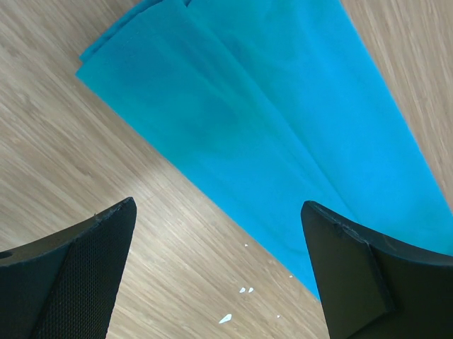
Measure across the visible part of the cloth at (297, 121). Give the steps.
True size ≈ 20.6 cm
Edges: (219, 206), (365, 48)
Apparent size = √((365 − 219)² + (206 − 48)²) = 215 px
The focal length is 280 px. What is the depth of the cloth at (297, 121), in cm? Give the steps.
Depth = focal length × true size ÷ apparent size = 280 × 20.6 ÷ 215 = 26.8 cm
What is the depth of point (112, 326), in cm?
27.5
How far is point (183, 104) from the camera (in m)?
0.226
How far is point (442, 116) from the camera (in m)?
0.323
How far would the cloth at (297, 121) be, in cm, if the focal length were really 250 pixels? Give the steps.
Depth = focal length × true size ÷ apparent size = 250 × 20.6 ÷ 215 = 24.0 cm
